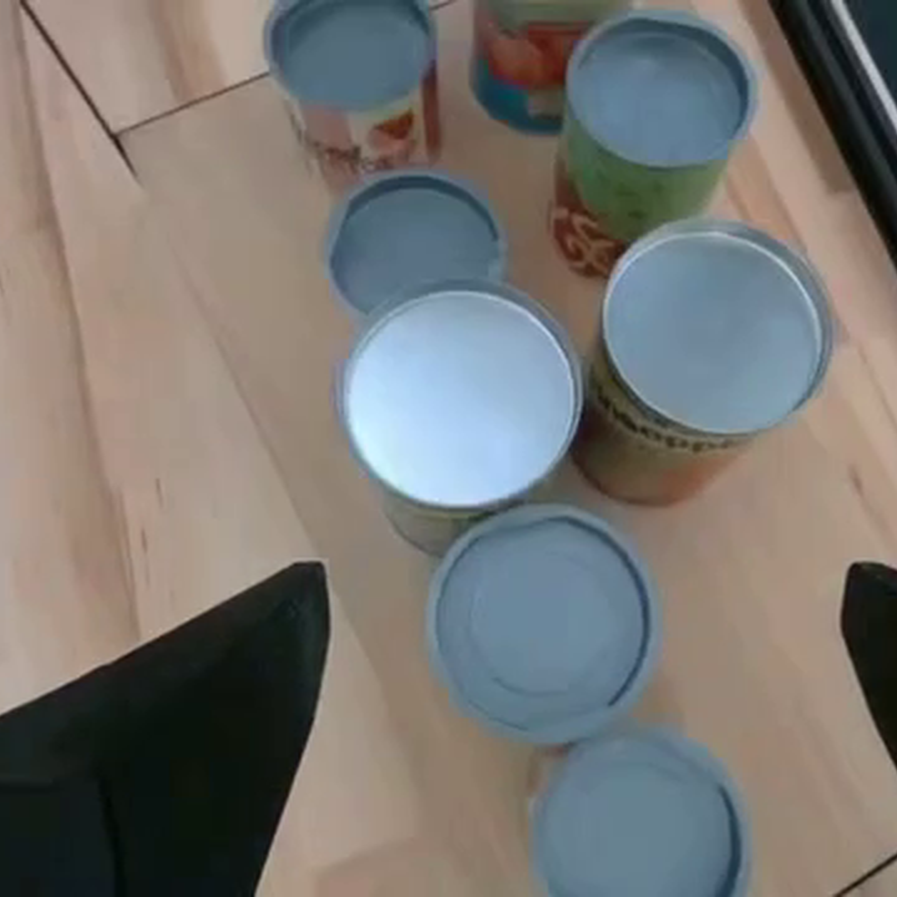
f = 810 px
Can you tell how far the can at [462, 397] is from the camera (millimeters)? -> 225
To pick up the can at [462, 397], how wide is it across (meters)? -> 0.068
